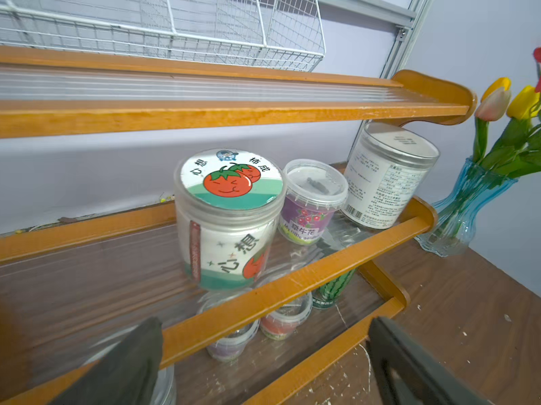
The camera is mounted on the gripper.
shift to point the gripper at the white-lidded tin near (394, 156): Right by 13.6 centimetres; up by 1.9 centimetres.
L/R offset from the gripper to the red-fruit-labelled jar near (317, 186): Right by 5.4 centimetres.
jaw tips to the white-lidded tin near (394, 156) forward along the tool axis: 16.8 centimetres.
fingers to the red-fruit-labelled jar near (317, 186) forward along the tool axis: 14.4 centimetres.
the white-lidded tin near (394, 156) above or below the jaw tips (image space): Above.
